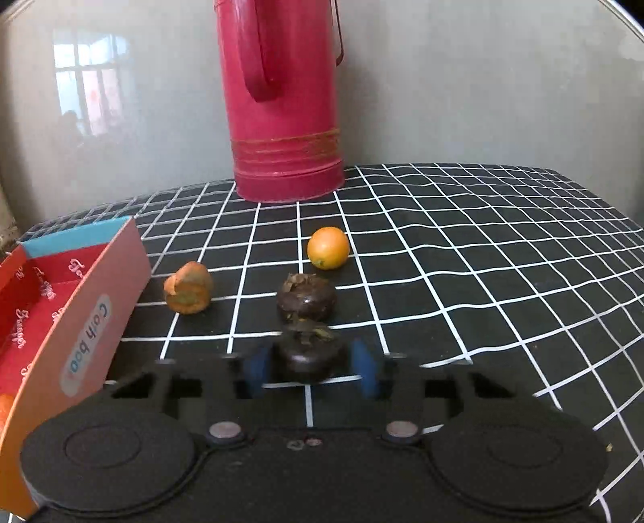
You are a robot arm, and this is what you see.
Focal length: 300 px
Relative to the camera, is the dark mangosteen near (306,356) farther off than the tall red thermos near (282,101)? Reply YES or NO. NO.
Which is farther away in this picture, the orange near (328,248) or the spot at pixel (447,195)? spot at pixel (447,195)
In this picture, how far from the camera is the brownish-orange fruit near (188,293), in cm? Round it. 18
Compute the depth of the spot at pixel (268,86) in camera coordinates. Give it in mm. 259
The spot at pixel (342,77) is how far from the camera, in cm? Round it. 39
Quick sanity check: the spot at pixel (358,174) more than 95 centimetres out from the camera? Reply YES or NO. NO.
